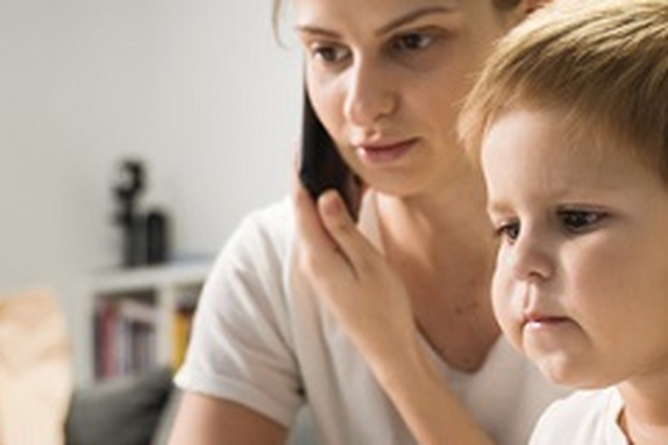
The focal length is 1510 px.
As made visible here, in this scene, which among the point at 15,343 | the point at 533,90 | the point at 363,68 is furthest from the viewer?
the point at 15,343

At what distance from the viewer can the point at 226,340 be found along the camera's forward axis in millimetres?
1256

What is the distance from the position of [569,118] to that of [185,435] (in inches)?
20.5

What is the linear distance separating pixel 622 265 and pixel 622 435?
0.42ft

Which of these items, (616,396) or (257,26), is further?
(257,26)

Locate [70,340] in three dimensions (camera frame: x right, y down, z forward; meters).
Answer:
(-0.75, 0.34, 4.28)

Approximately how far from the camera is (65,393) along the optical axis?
12.3 feet

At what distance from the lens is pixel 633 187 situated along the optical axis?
825 mm

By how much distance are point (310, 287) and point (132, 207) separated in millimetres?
3155

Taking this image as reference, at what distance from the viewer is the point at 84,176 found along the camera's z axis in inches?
174

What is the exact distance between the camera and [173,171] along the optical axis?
4.40 metres

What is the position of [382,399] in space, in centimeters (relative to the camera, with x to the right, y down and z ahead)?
(4, 15, 126)

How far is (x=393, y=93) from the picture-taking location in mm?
1166

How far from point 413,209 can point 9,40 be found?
3.19 meters

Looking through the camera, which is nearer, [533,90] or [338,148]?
[533,90]

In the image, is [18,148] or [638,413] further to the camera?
[18,148]

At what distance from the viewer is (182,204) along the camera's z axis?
14.2 feet

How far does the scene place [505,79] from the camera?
0.88m

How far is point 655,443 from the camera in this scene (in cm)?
87

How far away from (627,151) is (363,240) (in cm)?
43

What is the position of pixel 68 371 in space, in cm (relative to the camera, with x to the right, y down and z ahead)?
(-67, 37, 378)

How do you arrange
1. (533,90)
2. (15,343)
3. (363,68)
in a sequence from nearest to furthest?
(533,90) < (363,68) < (15,343)

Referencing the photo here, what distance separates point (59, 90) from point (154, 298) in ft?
2.29
